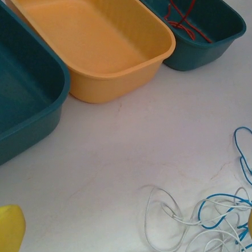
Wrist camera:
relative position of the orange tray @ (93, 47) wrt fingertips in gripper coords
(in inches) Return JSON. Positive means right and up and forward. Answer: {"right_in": -2.5, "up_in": 1.6, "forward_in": 11.7}
